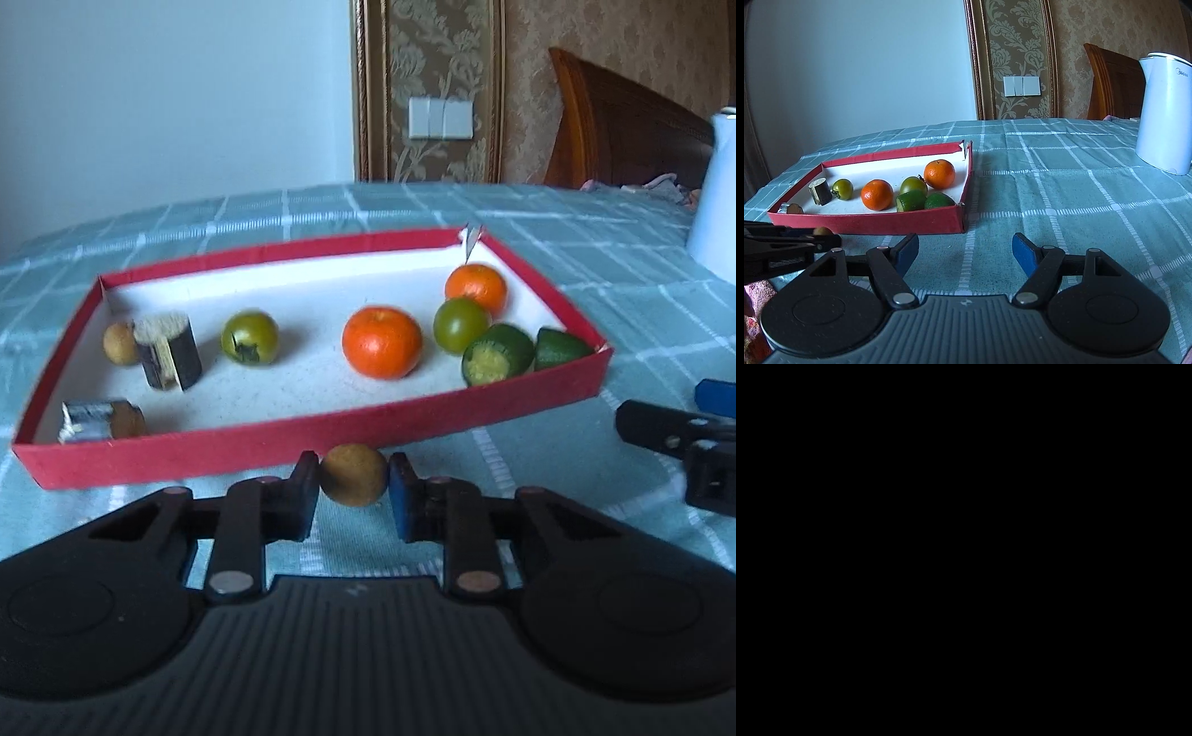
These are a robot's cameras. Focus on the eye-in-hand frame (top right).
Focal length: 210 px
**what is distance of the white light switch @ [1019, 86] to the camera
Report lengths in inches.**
32.3 in

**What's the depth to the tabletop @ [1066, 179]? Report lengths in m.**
0.283 m

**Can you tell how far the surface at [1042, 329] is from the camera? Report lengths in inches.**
1.7 in

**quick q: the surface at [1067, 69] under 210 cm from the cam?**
Yes

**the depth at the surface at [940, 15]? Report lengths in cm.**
68.7 cm

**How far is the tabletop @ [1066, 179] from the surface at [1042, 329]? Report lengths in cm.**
27.7 cm

